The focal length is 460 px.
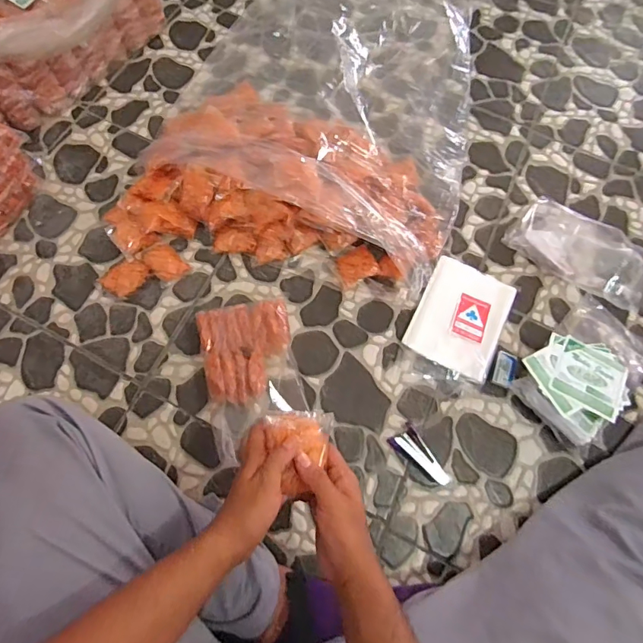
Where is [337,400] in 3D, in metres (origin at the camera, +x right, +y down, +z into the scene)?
(0.019, 0.120, 0.733)

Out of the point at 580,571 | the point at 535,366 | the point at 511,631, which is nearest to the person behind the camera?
the point at 511,631

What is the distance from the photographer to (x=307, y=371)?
73.2 cm

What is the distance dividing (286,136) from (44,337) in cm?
52.4

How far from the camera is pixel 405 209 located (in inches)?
31.06

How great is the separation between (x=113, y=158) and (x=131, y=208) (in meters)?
0.16

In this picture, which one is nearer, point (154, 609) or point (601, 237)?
point (154, 609)

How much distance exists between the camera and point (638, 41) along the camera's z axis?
3.599 ft

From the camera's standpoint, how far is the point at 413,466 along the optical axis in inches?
27.91

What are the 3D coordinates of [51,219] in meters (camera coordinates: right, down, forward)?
(-0.481, -0.182, 0.742)

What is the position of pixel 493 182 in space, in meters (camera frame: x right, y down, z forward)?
(0.320, -0.270, 0.909)

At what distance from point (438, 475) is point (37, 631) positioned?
0.53 meters

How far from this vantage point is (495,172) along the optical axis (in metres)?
0.92

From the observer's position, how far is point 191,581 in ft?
1.38

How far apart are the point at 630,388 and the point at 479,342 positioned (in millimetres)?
235

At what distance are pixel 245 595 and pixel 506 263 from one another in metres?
0.67

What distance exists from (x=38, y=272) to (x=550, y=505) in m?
0.86

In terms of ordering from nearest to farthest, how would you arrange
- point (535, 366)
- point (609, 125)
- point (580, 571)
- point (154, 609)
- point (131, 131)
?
point (154, 609)
point (580, 571)
point (535, 366)
point (131, 131)
point (609, 125)

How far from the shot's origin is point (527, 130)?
3.165ft

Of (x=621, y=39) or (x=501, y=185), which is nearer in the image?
(x=501, y=185)

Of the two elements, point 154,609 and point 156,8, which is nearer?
point 154,609

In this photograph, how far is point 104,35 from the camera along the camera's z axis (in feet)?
2.63

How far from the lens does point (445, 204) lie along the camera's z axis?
0.80m
